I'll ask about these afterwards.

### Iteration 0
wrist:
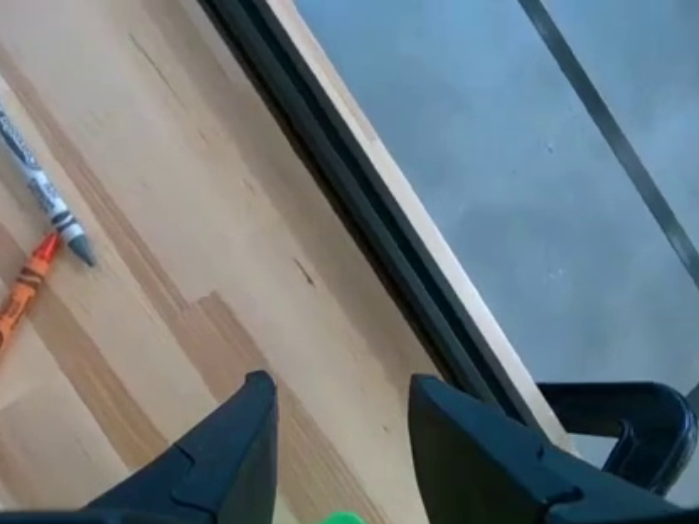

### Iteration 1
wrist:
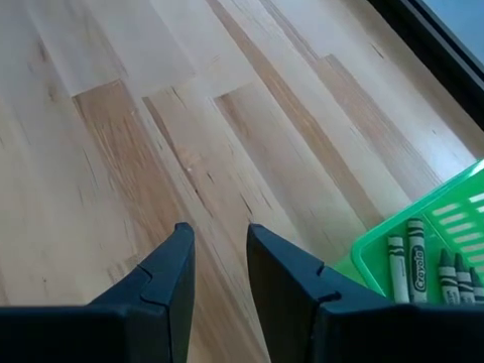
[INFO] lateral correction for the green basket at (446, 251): right
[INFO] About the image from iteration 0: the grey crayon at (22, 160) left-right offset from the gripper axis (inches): left 4.8
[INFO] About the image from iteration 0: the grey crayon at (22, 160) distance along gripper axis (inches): 5.1
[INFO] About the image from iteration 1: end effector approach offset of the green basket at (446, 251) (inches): 3.5
